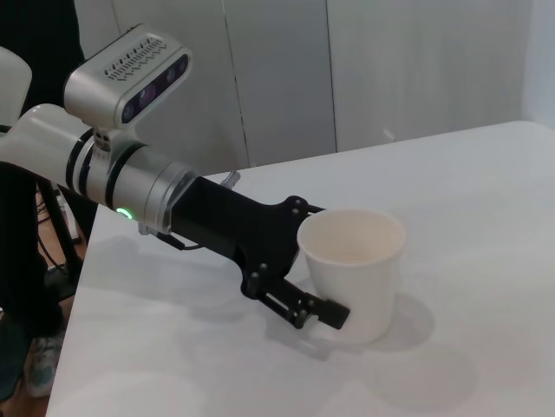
**Question:** I'm curious how wide the cup is. I need it in cm.
**Answer:** 6.3

**Question:** I need the length of the cup. I need it in cm.
**Answer:** 10.1

**Question:** Find the depth of the cup. I need it in cm.
**Answer:** 39.4

